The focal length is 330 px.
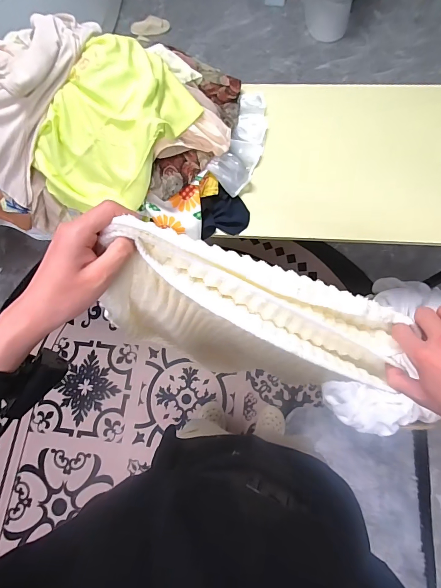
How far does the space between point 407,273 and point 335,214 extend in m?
0.599

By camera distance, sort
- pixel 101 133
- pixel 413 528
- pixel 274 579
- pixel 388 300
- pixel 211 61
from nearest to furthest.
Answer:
pixel 274 579 < pixel 101 133 < pixel 388 300 < pixel 413 528 < pixel 211 61

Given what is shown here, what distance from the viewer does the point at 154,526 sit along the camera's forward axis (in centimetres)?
30.5

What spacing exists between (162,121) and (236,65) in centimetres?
173.5

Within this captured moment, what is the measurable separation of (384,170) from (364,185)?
0.274 feet

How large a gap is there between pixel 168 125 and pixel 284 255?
102.6 cm

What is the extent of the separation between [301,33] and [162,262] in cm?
246.8

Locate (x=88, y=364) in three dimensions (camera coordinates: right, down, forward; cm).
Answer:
(-60.4, 32.4, 150.7)

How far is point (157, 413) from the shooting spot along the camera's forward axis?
1.430 meters

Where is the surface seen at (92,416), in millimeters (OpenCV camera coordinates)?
(-560, 538, 1446)

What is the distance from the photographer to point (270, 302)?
33.4 centimetres

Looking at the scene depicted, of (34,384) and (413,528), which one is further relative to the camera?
(413,528)

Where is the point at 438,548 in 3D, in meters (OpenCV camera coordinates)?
(0.855, 0.999, 1.293)

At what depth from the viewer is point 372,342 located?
380 millimetres

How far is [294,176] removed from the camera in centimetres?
133.8

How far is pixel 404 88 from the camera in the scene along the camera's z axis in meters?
1.078

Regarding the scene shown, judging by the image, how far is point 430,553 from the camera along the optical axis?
1253 millimetres

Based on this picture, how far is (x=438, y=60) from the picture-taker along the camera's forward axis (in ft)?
6.470

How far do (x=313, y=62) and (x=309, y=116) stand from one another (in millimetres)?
1098

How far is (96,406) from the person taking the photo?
1.453 m

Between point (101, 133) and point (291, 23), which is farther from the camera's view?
point (291, 23)

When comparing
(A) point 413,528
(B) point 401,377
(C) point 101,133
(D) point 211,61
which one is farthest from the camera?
(D) point 211,61

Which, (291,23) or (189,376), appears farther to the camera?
(291,23)
